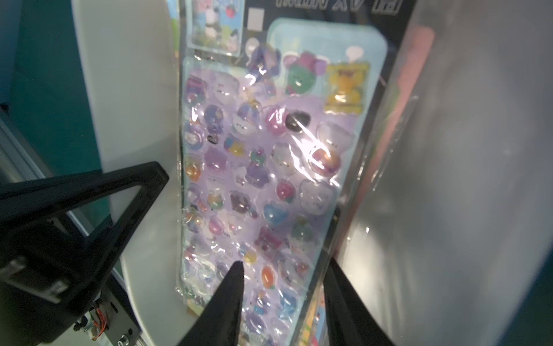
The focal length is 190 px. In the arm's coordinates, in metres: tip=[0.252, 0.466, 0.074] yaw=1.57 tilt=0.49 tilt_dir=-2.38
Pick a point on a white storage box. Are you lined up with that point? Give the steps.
White storage box: pixel (135, 104)
Going straight down, the gripper lands at: (293, 264)
Gap right in the image ≈ -0.083 m
Gap up in the image ≈ 0.080 m
Image right, in the arm's axes = (cos(yaw), sin(yaw)) = (cos(1.57), sin(1.57)) = (0.001, 1.000)
Image up, in the arm's axes = (-sin(yaw), cos(yaw)) = (-1.000, 0.001)
Move = gap right × image right + gap up × image up = -0.083 × (0.001, 1.000) + 0.080 × (-1.000, 0.001) = (-0.080, -0.083) m
New position = tip + move = (0.252, 0.466) + (-0.080, -0.083) = (0.172, 0.383) m
Length of the move = √((-0.080)² + (-0.083)²) = 0.115 m
Lined up (within 0.02 m)? 0.115 ≥ 0.02, so no
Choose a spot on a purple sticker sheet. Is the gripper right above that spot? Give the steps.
Purple sticker sheet: pixel (257, 167)
Going straight down, the gripper lands at: (293, 264)
Gap right in the image ≈ -0.019 m
Gap up in the image ≈ 0.050 m
Image right, in the arm's axes = (cos(yaw), sin(yaw)) = (cos(1.57), sin(1.57)) = (0.001, 1.000)
Image up, in the arm's axes = (-sin(yaw), cos(yaw)) = (-1.000, 0.001)
Move = gap right × image right + gap up × image up = -0.019 × (0.001, 1.000) + 0.050 × (-1.000, 0.001) = (-0.050, -0.019) m
New position = tip + move = (0.252, 0.466) + (-0.050, -0.019) = (0.202, 0.447) m
Length of the move = √((-0.050)² + (-0.019)²) = 0.053 m
Lined up (within 0.02 m)? 0.053 ≥ 0.02, so no
